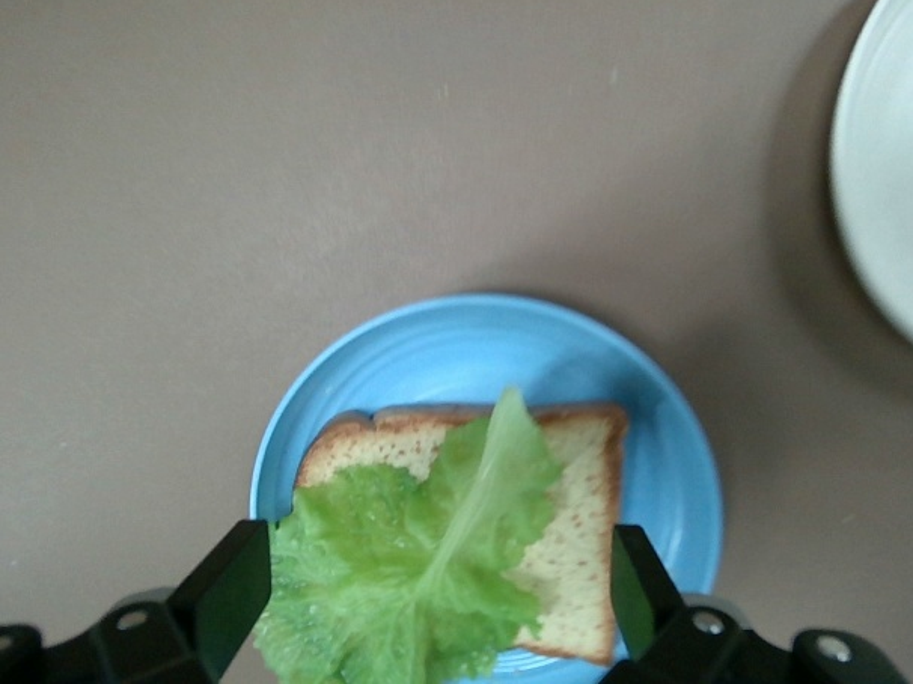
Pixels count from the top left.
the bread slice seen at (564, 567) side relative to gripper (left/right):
right
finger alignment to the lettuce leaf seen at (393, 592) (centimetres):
left 2; down 5
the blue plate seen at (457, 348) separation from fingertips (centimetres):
9
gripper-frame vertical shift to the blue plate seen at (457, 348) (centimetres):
up 4
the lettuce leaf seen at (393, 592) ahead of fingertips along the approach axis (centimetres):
5
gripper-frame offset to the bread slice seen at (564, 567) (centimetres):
right 4; down 5; forward 7
